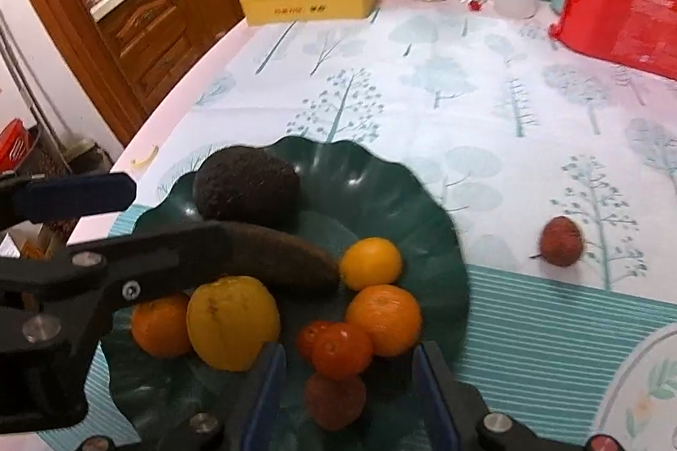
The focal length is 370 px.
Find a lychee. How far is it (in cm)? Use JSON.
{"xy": [335, 399], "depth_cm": 16.8}
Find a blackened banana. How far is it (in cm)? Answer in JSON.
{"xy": [280, 256], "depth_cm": 20.3}
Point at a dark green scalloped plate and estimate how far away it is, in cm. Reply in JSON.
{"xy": [408, 213], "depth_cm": 22.9}
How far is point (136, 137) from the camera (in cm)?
35.0
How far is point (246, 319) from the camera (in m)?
0.17
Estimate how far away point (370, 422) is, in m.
0.18
